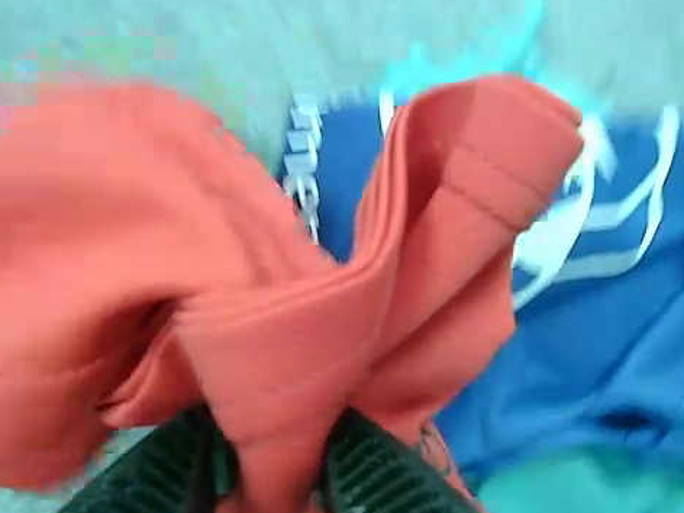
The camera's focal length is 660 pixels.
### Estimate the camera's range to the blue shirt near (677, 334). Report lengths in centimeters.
23.8 centimeters

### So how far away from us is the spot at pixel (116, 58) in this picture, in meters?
0.263 meters

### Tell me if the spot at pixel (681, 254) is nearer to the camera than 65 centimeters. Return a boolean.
True

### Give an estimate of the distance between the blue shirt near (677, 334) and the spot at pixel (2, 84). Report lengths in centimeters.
27.0 centimeters

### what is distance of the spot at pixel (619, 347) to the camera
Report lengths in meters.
0.244 meters

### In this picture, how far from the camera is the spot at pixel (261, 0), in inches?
10.6 inches

